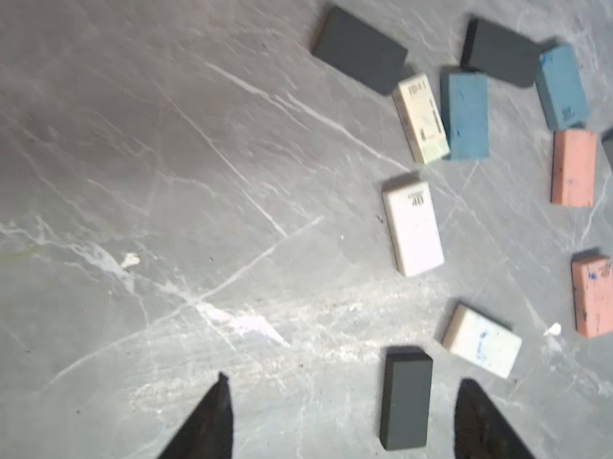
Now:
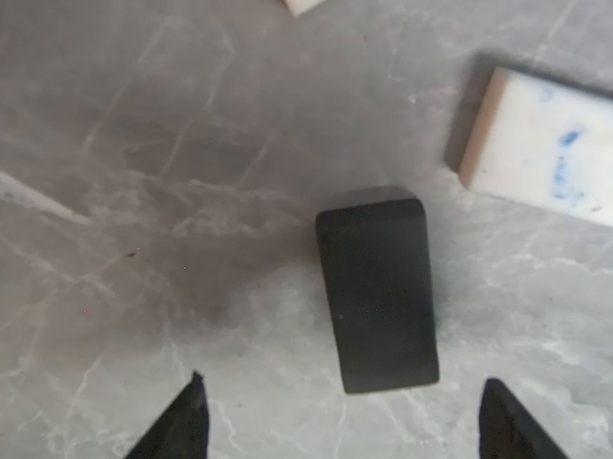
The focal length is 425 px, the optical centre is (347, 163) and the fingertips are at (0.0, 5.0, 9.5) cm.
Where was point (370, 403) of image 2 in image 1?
out of view
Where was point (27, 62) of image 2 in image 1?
[295, 272]
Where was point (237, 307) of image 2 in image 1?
[339, 400]
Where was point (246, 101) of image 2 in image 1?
[371, 302]
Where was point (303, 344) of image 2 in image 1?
[363, 426]
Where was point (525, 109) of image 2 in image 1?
[470, 322]
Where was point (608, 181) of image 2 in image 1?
[493, 353]
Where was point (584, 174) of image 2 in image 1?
[487, 350]
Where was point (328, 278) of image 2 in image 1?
[386, 386]
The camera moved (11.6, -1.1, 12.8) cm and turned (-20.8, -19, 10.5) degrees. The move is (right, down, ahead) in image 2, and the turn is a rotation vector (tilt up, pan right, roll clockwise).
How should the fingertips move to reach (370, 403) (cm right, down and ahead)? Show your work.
Match in image 1: out of view, so can't triangulate
Estimated depth ≈ 12.2 cm
Right of the camera ≈ 0.6 cm
Down from the camera ≈ 6.4 cm
From the fingertips = (right, down, depth) − fingertips = (0.6, 6.4, 12.2) − (0.0, 5.0, 9.5) = (0.6, 1.4, 2.7) cm
Would closing now pinch that exact spot? no
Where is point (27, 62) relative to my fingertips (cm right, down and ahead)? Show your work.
Match in image 1: (295, 272)
Lens distortion: small
Without the rotation = (295, 272) rotated by (20.8, 19, -10.5) degrees = (444, 110)
Shift in x = 444 − 27 = 417 px
Pixels from centre = 444 − 347 = 97 px
Depth = (focal length × move right − pixels from centre × move ahead) ÷ shift = (425 × 11.6 − 97 × 12.8) ÷ 417 = (4930 − 1241.6) ÷ 417 = 3688.4 ÷ 417 = 8.8 cm
Right of the camera = (x − centre x) × depth ÷ focal length = (27 − 347) × 8.8 ÷ 425 = -6.6 cm
Down from the camera = (y − centre y) × depth ÷ focal length = (62 − 163) × 8.8 ÷ 425 = -2.1 cm
From the fingertips = (right, down, depth) − fingertips = (-6.6, -2.1, 8.8) − (0.0, 5.0, 9.5) = (-6.6, -7.1, -0.7) cm
Would closing now pinch that exact spot? no
